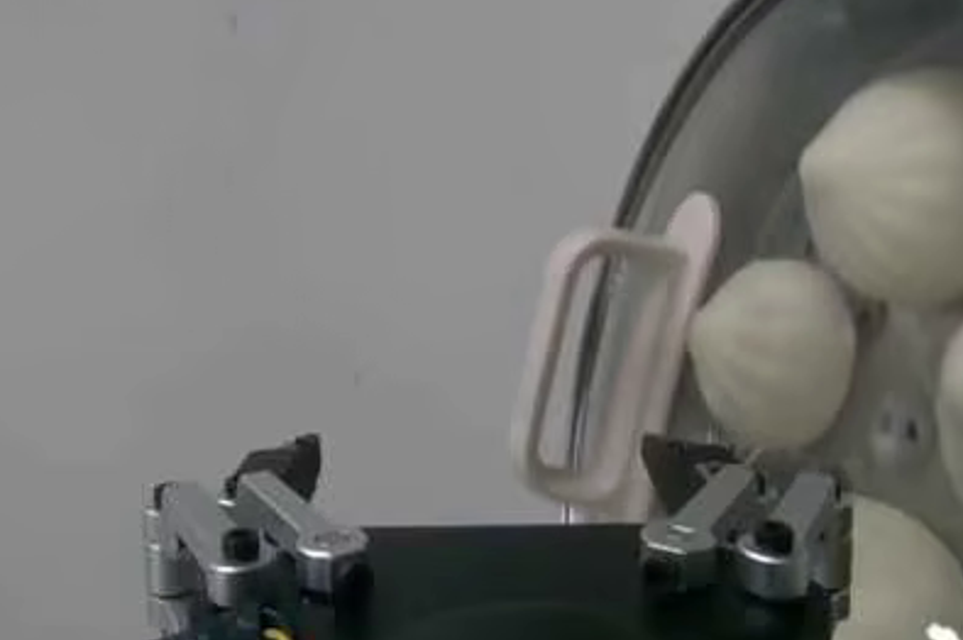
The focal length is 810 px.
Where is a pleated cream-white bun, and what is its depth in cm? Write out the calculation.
Position in the image: (917, 160)
Edge pixels: (917, 72), (917, 304)
Apparent span = 304 - 72 = 232 px
Actual span ≈ 7.6 cm
Depth = focal length * actual span / apparent span = 810 * 7.6 / 232 = 26.5 cm
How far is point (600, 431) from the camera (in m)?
0.38
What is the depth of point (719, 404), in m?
0.33
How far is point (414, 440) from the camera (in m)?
0.58
